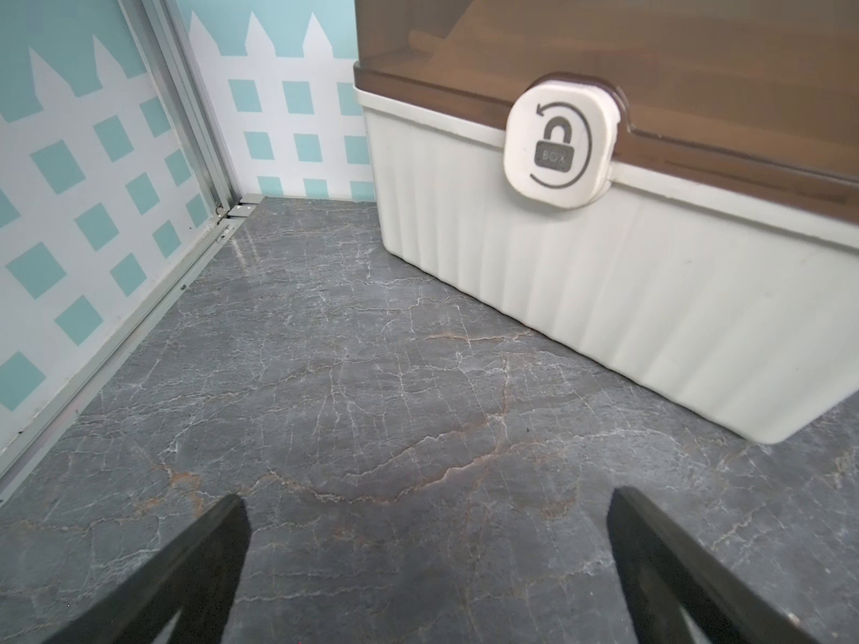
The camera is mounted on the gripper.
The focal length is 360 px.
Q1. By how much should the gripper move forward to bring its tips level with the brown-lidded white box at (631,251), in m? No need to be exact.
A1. 0.11 metres from the fingertips.

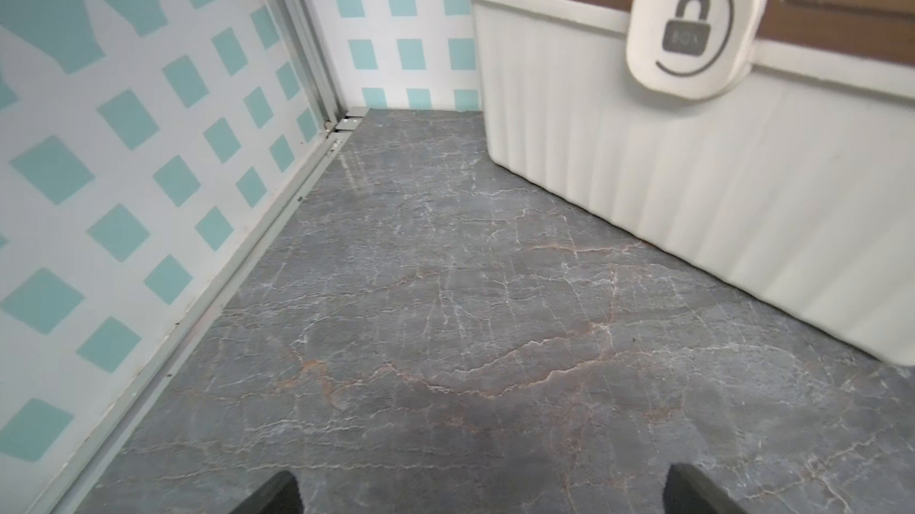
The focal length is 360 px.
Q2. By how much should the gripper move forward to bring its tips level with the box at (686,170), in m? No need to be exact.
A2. 0.14 metres from the fingertips.

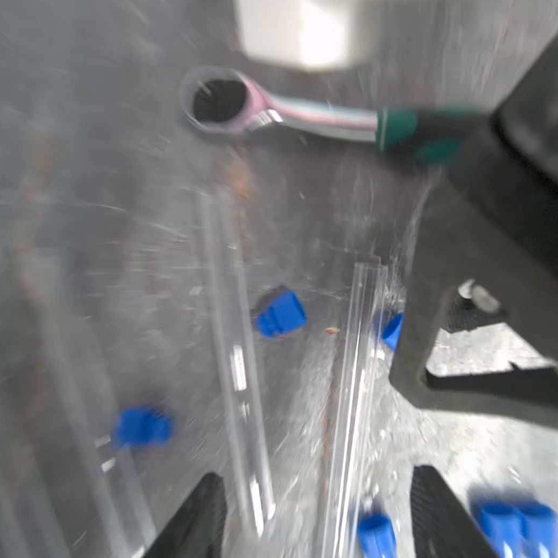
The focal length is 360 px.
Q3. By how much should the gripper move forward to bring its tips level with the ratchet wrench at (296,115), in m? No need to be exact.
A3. 0.12 metres from the fingertips.

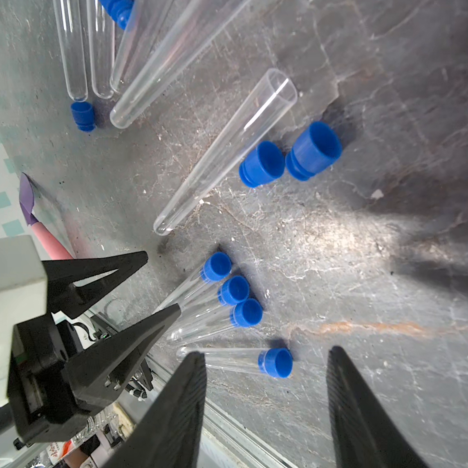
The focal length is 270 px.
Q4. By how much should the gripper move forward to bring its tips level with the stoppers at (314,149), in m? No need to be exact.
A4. 0.03 metres from the fingertips.

